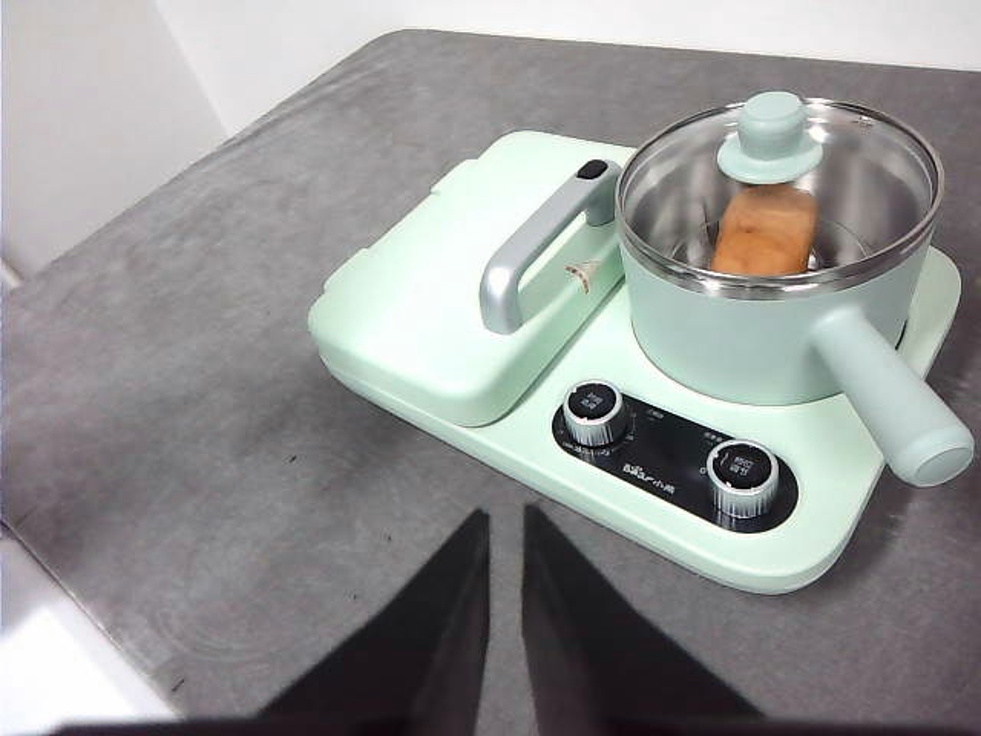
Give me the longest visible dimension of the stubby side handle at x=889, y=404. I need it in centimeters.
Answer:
around 8.5 centimeters
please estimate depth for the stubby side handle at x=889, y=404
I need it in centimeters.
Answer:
around 28.6 centimeters
